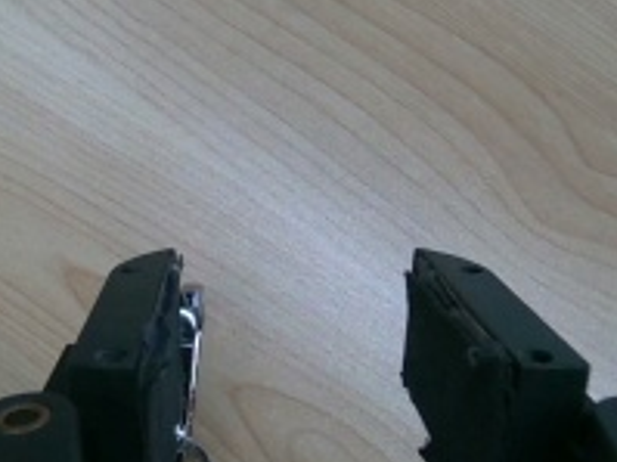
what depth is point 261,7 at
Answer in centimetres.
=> 21.8 centimetres
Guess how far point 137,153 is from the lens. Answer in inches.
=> 7.7 inches
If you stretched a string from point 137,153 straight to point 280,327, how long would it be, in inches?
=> 2.6 inches
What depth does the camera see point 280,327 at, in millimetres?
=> 187 millimetres
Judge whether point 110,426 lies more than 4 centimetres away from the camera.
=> Yes
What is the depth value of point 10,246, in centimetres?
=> 18.3 centimetres
